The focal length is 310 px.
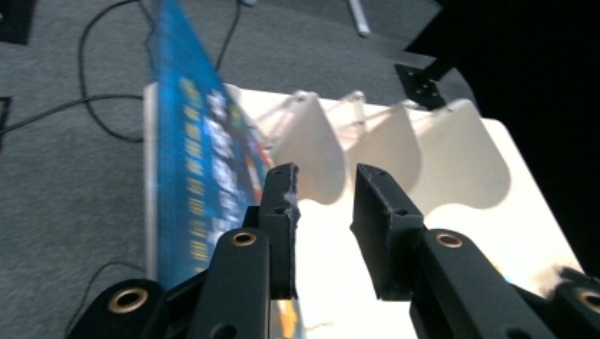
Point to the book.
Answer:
(195, 162)

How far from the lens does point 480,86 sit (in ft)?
5.456

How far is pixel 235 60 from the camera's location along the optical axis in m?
1.350

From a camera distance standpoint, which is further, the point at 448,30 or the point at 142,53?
the point at 448,30

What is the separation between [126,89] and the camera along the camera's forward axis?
1.071 metres

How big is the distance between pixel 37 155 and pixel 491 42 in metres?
1.988

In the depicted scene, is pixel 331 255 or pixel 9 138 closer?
pixel 331 255

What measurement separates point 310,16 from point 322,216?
62.02 inches

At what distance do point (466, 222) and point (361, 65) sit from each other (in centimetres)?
134.6

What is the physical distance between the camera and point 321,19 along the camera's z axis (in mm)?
1751

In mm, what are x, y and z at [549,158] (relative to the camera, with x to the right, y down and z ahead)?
(1088, -50, 1347)

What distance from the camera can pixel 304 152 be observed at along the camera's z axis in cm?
34.0

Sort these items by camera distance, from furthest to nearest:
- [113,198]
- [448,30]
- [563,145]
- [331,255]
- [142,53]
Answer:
1. [448,30]
2. [563,145]
3. [142,53]
4. [113,198]
5. [331,255]

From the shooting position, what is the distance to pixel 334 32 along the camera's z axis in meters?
1.748

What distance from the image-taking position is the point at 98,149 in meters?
0.947

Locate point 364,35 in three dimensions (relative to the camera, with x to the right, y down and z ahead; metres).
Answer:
(0.385, -0.804, 1.849)

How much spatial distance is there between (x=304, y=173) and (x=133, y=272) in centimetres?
73.8

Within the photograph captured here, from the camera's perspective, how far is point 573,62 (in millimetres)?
1296
